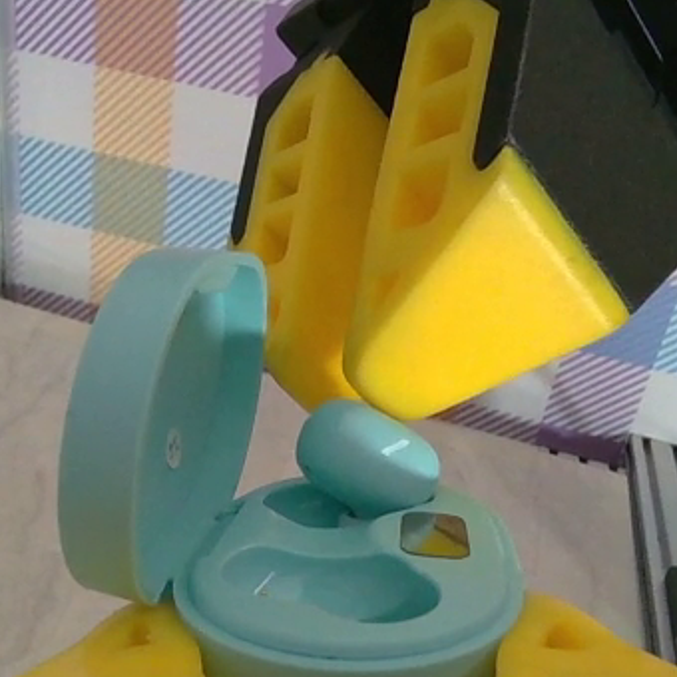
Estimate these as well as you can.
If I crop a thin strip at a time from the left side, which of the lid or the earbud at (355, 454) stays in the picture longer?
The earbud.

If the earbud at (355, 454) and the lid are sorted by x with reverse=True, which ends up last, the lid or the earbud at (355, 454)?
The lid.

